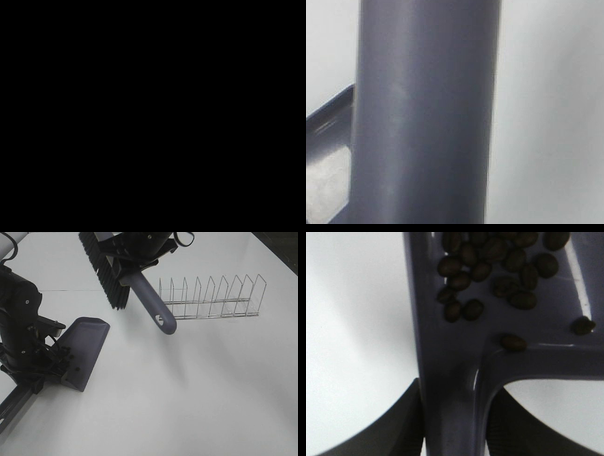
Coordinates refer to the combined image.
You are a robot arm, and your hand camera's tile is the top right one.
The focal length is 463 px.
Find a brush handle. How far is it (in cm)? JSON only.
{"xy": [422, 145], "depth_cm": 9.4}
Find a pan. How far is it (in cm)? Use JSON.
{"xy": [306, 145], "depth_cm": 37.1}
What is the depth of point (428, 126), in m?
0.094
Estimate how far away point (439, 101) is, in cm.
9.4
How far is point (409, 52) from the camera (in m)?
0.094
